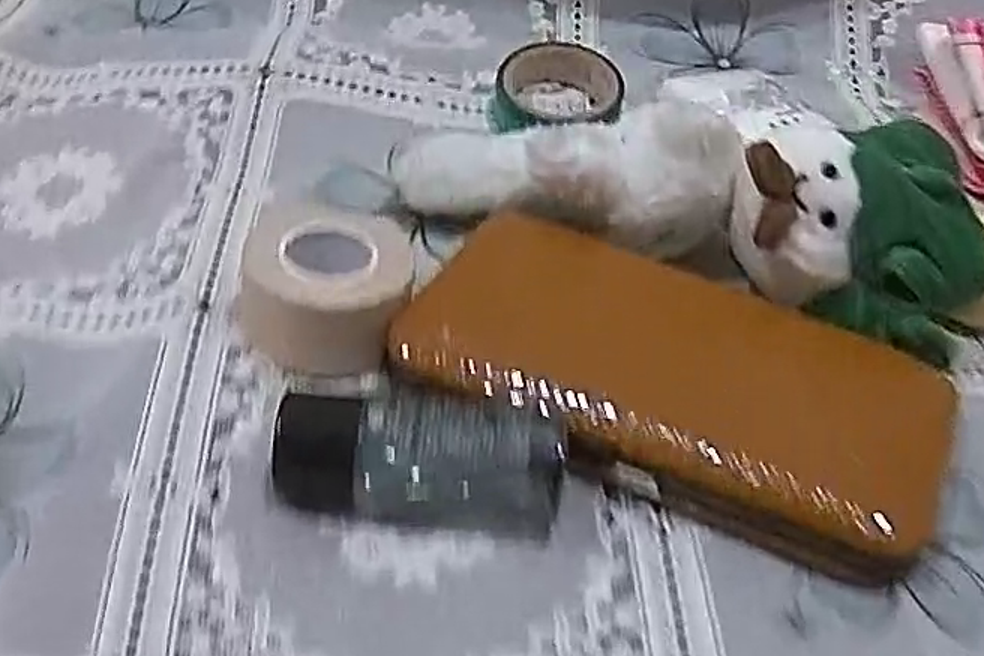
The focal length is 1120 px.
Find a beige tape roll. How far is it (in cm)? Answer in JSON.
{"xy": [324, 281], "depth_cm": 29.0}
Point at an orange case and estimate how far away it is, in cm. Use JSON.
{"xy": [791, 431], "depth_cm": 27.9}
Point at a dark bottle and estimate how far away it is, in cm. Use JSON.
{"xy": [390, 458], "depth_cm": 25.6}
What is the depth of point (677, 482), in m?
0.272
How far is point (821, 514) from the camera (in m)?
0.262
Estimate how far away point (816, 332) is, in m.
0.304
